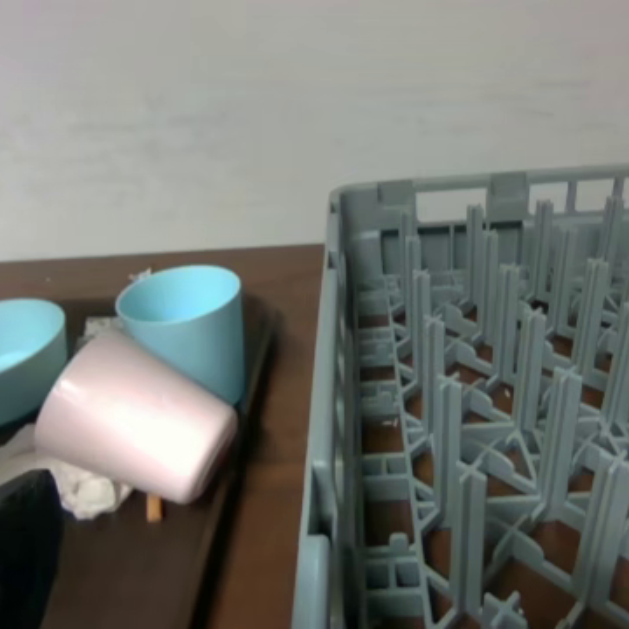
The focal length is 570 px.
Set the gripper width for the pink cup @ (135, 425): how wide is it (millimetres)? 88 millimetres
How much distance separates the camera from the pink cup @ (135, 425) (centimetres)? 29.0 centimetres
